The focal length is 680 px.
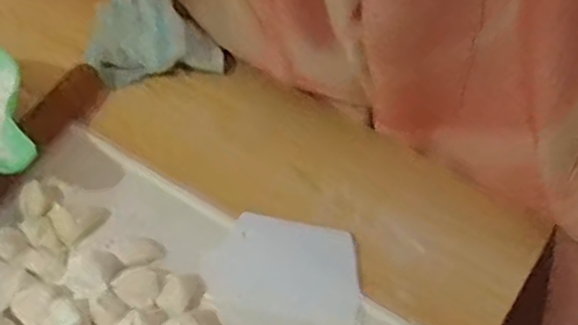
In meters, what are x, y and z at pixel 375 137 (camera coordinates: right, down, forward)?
(0.079, -0.023, 0.620)

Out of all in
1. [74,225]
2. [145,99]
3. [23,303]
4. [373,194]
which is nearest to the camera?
[23,303]

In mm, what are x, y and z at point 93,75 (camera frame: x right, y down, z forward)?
(-177, -79, 631)

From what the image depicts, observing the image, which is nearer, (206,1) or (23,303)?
(23,303)

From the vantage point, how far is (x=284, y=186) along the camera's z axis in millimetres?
570

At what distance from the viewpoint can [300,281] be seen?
512 mm

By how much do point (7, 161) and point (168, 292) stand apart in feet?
0.49

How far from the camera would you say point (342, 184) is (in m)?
0.58

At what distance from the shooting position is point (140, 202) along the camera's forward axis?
22.08 inches

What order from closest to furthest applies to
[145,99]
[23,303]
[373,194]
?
1. [23,303]
2. [373,194]
3. [145,99]

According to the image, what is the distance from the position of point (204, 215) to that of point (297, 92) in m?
0.16

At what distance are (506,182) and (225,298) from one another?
0.833 feet

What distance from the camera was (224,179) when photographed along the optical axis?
568 mm

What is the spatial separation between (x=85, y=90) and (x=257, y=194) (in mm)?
189

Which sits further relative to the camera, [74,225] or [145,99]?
[145,99]

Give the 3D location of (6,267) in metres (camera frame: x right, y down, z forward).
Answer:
(-0.200, 0.074, 0.490)

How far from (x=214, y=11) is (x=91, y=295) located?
1.012ft

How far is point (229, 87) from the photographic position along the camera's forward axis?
662 millimetres

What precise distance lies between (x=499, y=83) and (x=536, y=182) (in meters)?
0.09

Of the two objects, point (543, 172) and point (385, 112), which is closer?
point (543, 172)

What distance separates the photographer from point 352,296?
0.51 m

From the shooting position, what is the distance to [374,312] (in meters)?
0.50

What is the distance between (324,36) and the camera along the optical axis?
1.779 ft
